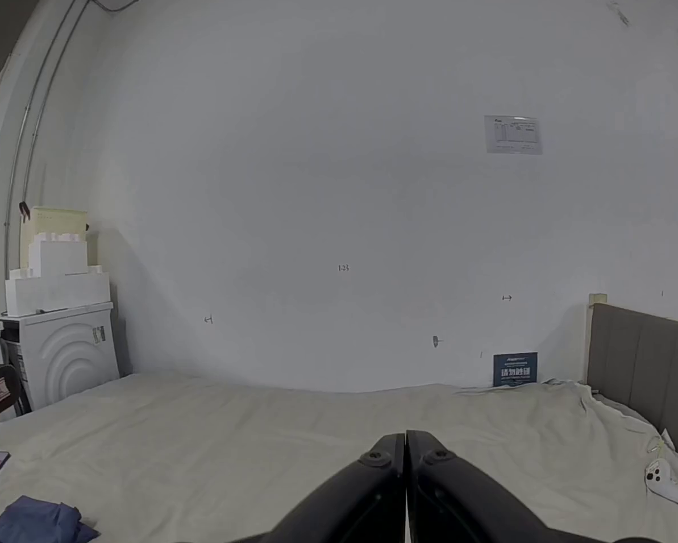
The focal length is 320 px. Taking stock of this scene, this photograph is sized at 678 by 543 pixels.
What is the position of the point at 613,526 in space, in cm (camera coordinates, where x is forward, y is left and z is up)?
(26.7, -41.3, -41.3)

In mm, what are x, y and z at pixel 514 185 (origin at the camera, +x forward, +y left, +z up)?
(1054, -635, 334)

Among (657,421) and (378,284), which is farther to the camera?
(378,284)

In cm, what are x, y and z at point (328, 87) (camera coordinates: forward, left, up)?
(123.4, 7.8, 77.0)

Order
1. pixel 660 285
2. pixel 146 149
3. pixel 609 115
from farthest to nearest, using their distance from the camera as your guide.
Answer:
pixel 146 149 → pixel 609 115 → pixel 660 285

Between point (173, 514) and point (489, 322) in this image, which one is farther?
point (489, 322)

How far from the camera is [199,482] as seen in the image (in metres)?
0.58

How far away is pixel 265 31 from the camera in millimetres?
1319

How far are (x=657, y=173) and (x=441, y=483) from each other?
5.255 feet

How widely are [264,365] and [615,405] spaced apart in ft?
4.19

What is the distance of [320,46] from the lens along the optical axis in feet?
4.09

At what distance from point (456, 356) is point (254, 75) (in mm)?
1507

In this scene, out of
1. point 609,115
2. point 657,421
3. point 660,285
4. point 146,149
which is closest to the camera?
point 657,421

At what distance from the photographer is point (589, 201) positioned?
969 millimetres

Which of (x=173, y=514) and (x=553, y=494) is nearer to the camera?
(x=553, y=494)

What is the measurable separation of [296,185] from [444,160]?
1.898 feet

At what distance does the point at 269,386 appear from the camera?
4.253 ft

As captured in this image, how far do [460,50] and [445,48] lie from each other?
0.208 ft

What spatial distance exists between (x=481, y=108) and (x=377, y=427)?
47.15 inches

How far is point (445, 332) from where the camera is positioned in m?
1.12

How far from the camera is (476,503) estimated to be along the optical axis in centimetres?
5.5

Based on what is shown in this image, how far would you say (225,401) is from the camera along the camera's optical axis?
42.51 inches

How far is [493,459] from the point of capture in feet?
1.88
